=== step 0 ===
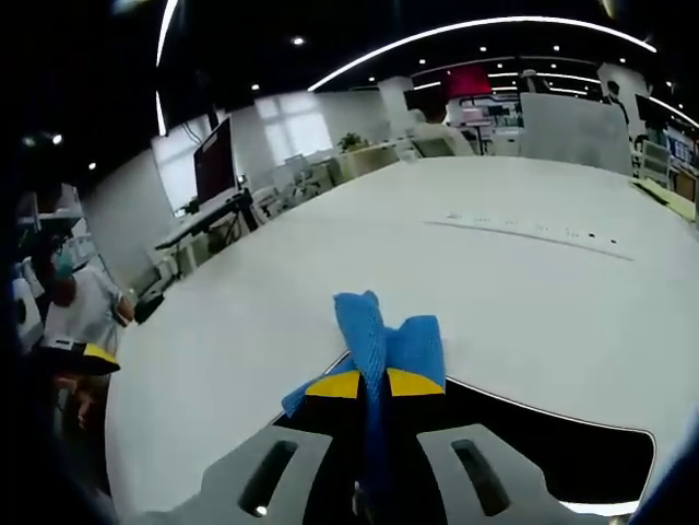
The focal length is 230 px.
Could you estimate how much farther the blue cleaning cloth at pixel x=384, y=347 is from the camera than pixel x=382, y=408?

3.1 centimeters, approximately.

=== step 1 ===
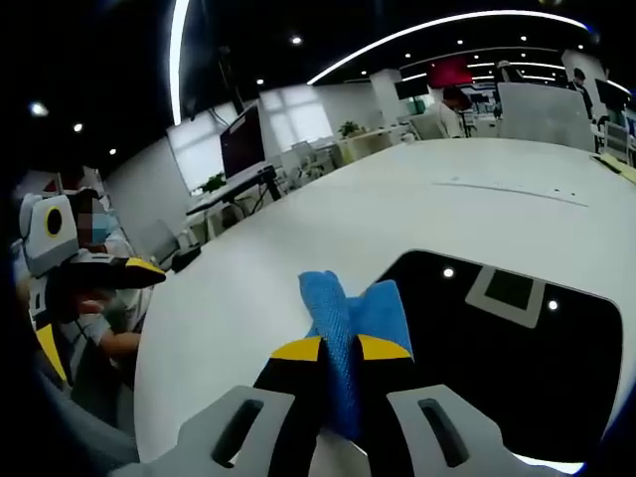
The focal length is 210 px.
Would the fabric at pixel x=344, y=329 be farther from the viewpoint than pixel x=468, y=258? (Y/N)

N

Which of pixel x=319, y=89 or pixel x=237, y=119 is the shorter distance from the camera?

Pixel x=237, y=119 is nearer the lens.

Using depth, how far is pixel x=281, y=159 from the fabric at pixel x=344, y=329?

approx 425.0 centimeters

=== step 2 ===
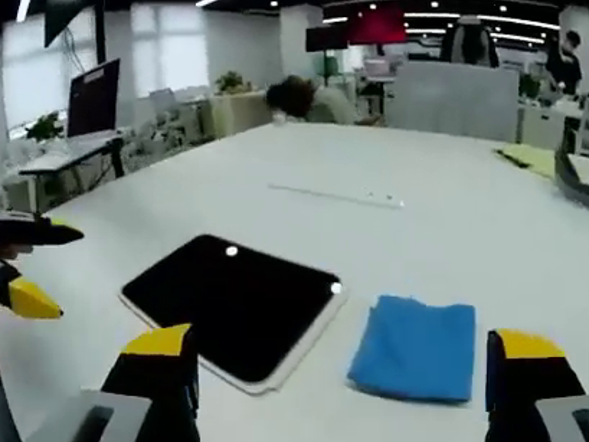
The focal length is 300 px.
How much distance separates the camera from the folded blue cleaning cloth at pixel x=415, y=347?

That's 21.5 centimeters.

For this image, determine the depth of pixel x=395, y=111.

I'd estimate 100.9 centimeters.

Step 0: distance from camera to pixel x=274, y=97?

338.4 centimeters or so.

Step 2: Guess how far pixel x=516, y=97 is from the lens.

Somewhere near 73.7 centimeters.

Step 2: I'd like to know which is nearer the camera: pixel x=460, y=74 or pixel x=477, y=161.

Pixel x=477, y=161 is in front.

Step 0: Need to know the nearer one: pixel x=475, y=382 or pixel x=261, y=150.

Pixel x=475, y=382 is closest.

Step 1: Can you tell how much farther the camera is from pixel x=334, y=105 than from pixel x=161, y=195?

Roughly 121.6 centimeters farther from the camera.

